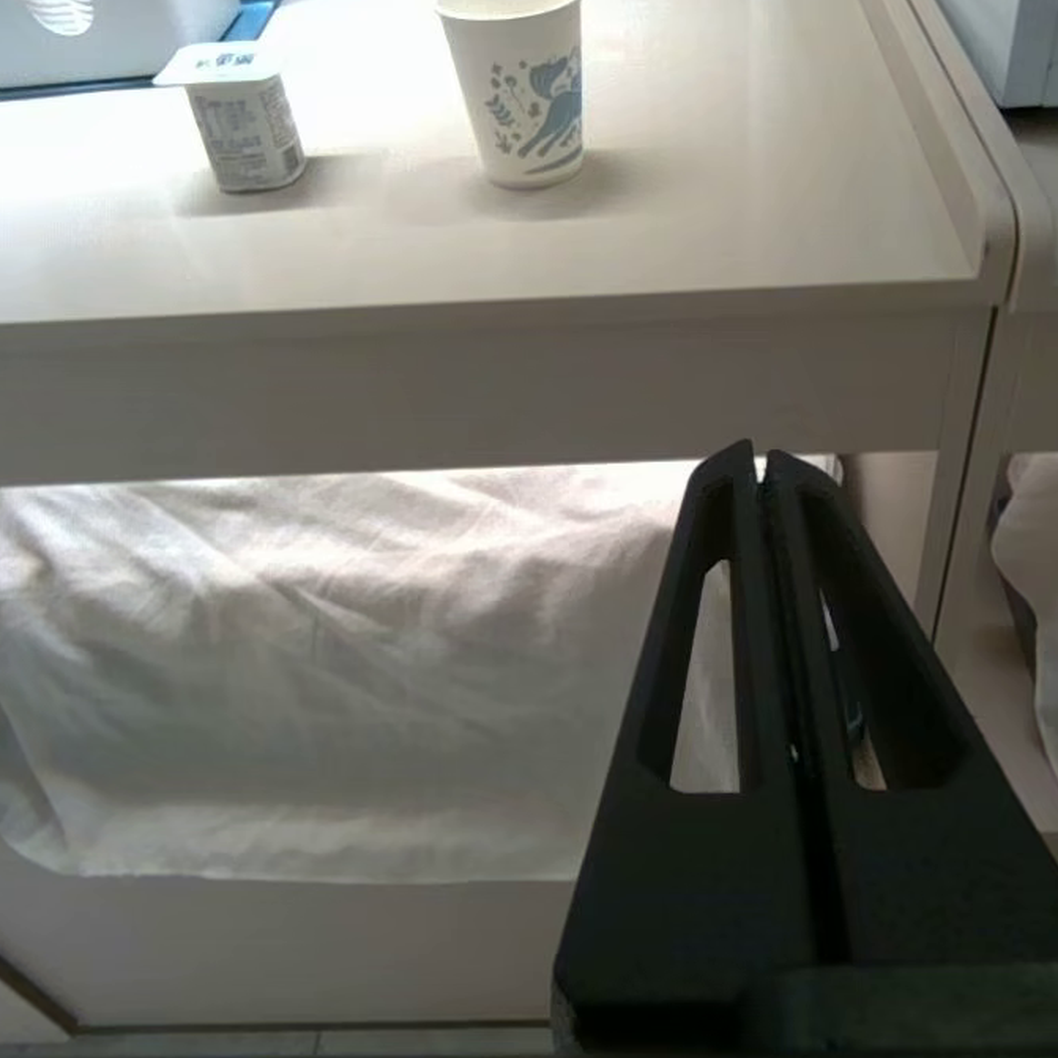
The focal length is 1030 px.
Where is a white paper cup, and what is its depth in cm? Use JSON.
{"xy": [513, 13], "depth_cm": 50.7}
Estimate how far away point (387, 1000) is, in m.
1.023
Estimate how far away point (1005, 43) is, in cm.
52.5
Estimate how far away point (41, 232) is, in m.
0.524
